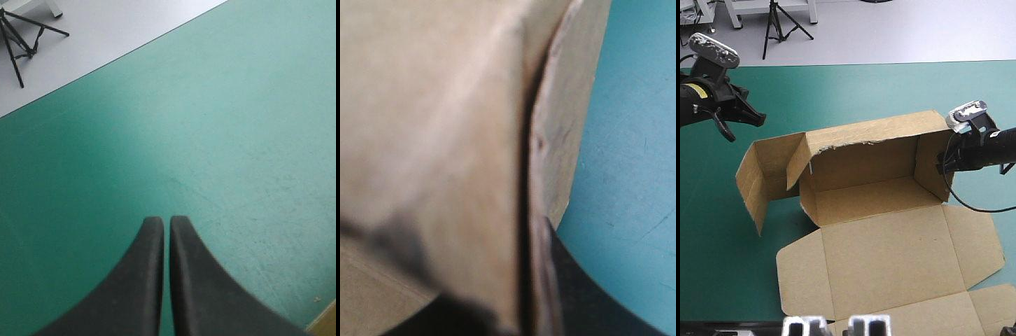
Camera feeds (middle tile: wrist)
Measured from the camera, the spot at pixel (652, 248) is 0.24 meters away.
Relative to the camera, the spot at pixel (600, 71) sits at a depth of 0.27 meters.
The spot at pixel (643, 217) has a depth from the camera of 0.24 meters.
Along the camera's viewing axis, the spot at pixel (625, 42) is 0.27 meters out.
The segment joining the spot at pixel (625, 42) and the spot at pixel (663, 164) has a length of 0.10 meters.
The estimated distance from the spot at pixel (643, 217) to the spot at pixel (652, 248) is 0.02 meters.
